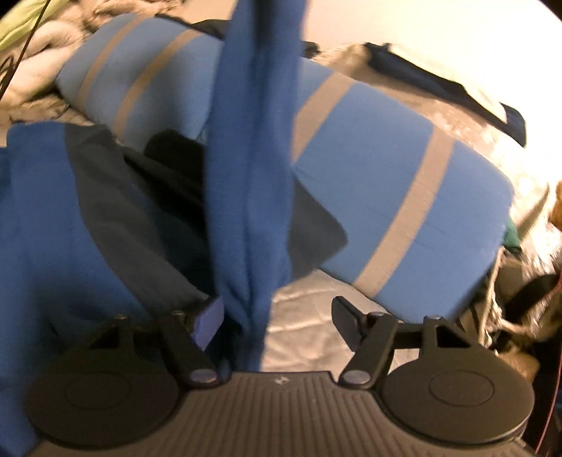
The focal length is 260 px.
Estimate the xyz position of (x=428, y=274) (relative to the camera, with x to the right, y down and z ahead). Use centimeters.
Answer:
(22.8, 5.5, 36.0)

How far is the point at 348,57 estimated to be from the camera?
472mm

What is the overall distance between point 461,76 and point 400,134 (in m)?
0.252

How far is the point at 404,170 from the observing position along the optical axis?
14.25 inches

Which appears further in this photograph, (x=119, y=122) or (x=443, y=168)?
(x=119, y=122)

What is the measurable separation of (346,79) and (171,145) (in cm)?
32.7

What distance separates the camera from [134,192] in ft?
0.982

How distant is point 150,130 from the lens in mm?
418

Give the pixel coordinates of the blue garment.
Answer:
(253,158)

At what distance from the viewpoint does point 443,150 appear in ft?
1.160

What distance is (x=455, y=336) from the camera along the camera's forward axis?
0.232 ft

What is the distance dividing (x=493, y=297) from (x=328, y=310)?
27.8 centimetres

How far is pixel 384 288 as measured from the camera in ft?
1.252

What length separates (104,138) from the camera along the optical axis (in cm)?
33.3

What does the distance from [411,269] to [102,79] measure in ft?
2.473

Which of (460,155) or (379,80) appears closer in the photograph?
(460,155)

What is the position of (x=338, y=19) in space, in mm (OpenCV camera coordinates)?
(163, -643, 549)

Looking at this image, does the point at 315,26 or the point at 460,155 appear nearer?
the point at 460,155
